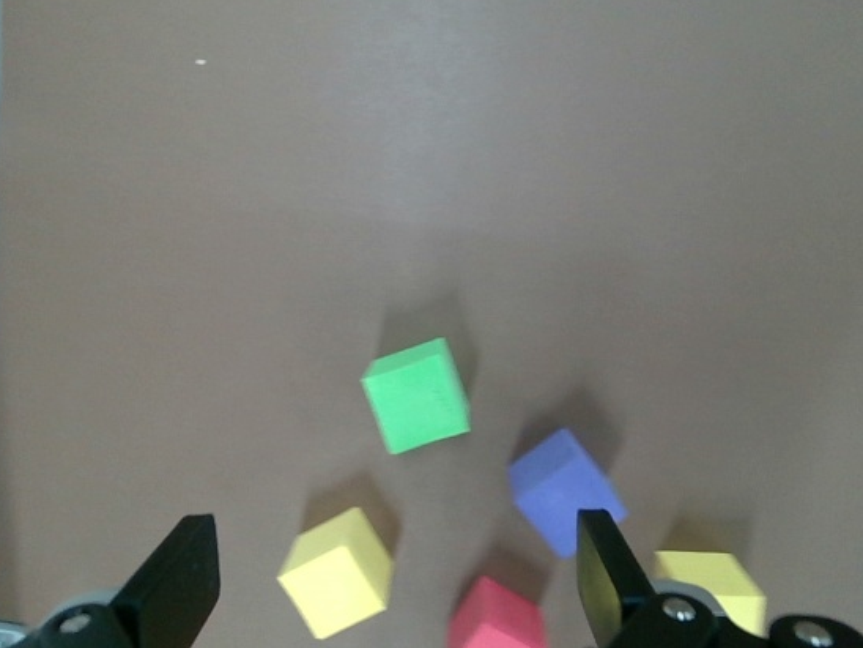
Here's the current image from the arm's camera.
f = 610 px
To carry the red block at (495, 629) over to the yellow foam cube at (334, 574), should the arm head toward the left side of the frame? yes
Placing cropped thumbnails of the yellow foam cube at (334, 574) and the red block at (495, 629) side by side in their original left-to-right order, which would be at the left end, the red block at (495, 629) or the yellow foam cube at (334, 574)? the yellow foam cube
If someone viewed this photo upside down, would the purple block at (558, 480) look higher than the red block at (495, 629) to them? no
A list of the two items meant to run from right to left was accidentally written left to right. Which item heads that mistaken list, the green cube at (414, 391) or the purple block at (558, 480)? the green cube
